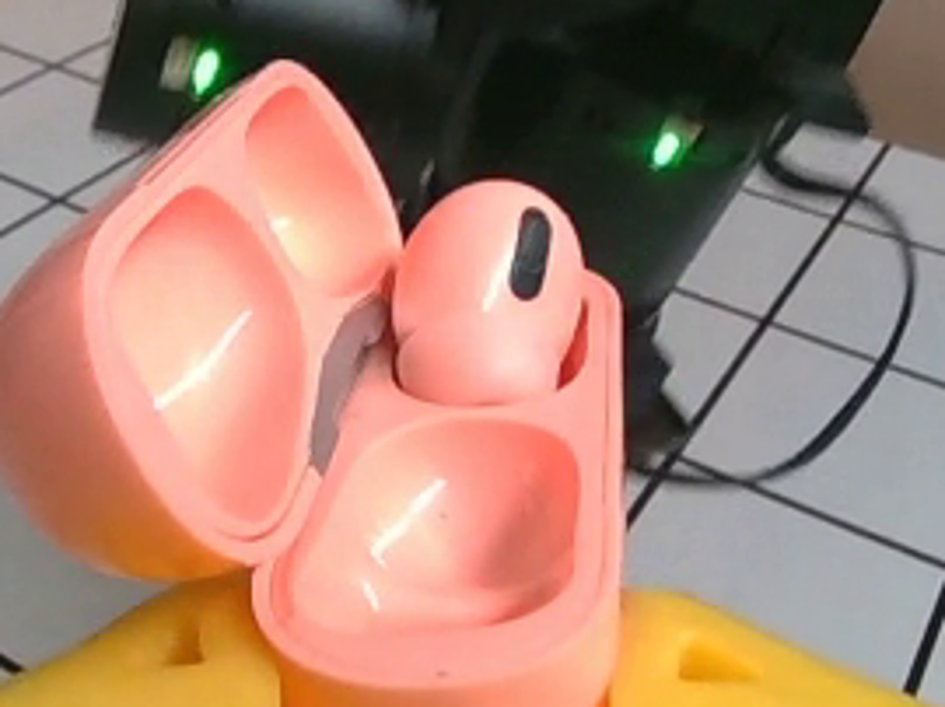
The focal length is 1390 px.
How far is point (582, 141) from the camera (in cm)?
25.0
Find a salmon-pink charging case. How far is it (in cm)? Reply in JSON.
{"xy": [197, 334], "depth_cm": 8.9}
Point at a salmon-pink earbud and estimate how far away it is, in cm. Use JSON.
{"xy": [484, 299], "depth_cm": 10.3}
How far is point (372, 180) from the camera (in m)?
0.118
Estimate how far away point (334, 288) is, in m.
0.110
